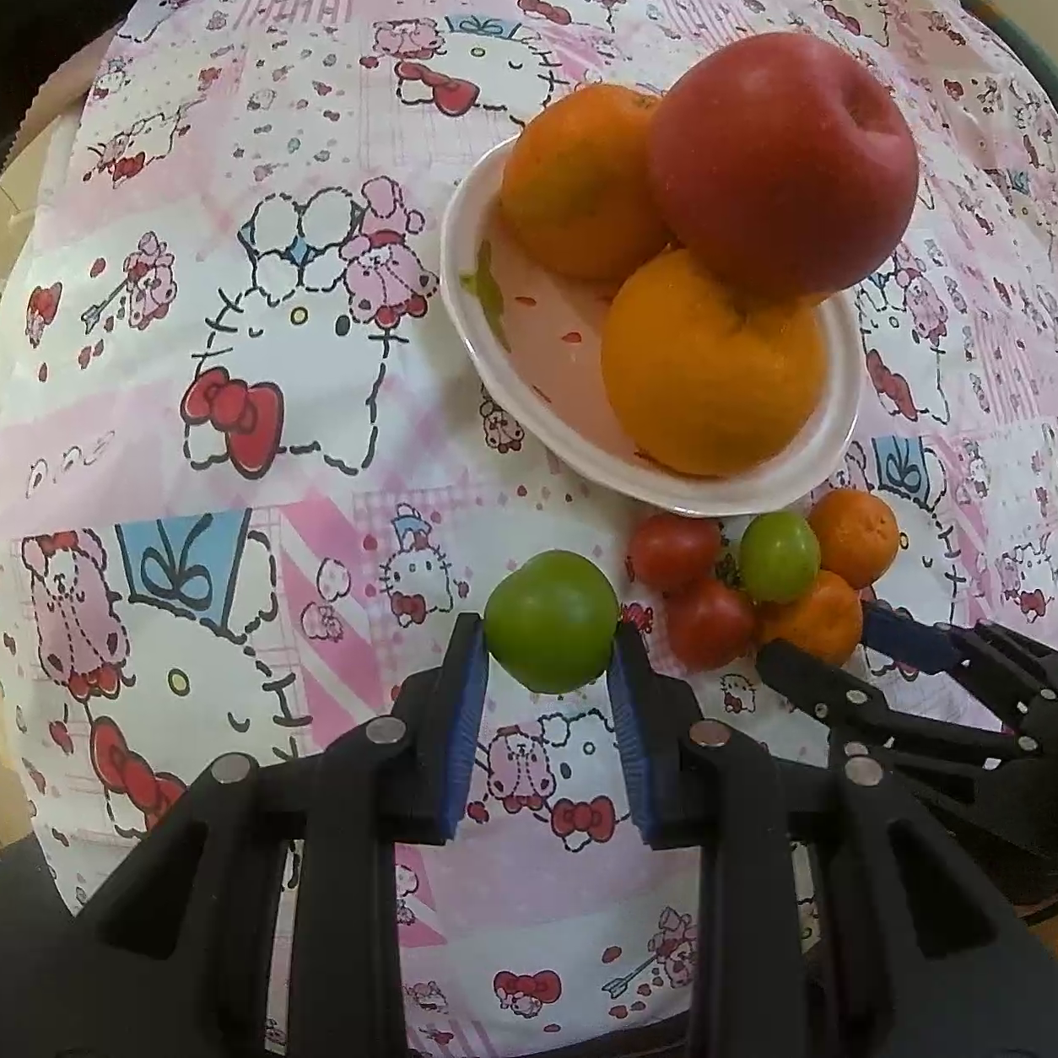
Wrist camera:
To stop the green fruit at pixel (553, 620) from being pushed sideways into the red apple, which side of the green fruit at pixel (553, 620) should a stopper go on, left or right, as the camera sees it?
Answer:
Right.
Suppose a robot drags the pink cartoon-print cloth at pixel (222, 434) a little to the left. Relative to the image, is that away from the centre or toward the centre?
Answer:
Away from the centre.
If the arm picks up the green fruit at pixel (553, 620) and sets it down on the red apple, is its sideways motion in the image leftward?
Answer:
No.
